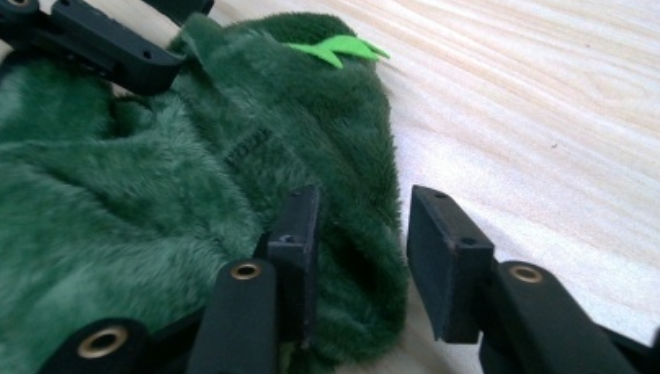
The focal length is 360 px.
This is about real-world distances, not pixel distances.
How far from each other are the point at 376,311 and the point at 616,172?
0.099 meters

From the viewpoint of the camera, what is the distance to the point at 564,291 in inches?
2.40

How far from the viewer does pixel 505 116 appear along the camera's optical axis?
0.448 feet

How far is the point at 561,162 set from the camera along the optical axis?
12.5cm

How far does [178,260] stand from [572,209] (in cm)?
12.1

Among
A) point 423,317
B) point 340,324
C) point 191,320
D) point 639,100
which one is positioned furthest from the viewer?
point 639,100

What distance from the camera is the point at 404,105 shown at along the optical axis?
0.481 ft

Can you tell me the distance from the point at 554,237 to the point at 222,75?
0.374 ft

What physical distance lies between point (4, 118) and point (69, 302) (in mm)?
61

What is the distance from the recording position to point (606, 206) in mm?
116

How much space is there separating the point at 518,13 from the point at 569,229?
0.329ft

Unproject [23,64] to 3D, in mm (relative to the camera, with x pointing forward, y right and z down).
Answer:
(102, -88, -35)

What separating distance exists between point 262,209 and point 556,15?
6.03 inches

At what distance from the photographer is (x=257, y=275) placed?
0.065 metres

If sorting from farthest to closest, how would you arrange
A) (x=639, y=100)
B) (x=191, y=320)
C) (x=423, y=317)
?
(x=639, y=100)
(x=423, y=317)
(x=191, y=320)

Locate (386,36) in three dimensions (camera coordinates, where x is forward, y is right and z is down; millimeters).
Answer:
(165, 26, -70)

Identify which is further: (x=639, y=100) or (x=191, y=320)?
(x=639, y=100)

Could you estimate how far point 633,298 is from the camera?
0.341 feet

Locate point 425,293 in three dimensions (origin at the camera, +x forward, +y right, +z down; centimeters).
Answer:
(8.4, 2.3, 2.5)

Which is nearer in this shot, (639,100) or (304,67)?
(304,67)

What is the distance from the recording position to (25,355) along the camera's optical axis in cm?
7.5

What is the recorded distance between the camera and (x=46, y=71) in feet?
0.343
